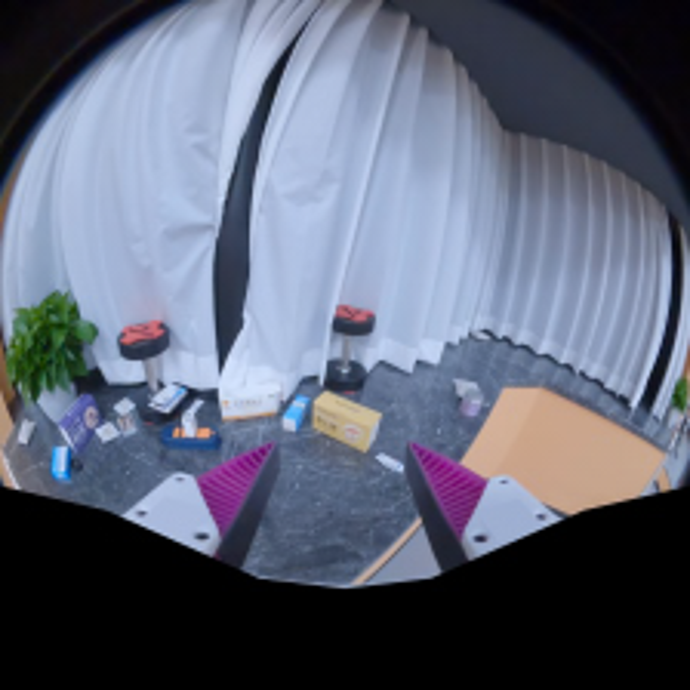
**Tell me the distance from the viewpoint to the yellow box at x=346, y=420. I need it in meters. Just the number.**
0.672

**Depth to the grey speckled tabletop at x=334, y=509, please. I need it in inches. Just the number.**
19.8

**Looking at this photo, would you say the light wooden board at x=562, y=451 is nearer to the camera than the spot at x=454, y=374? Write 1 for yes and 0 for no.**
1

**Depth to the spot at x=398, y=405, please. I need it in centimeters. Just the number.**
89.8

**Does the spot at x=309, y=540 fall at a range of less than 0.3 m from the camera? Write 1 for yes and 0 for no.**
0

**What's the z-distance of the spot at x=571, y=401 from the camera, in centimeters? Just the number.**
100.9

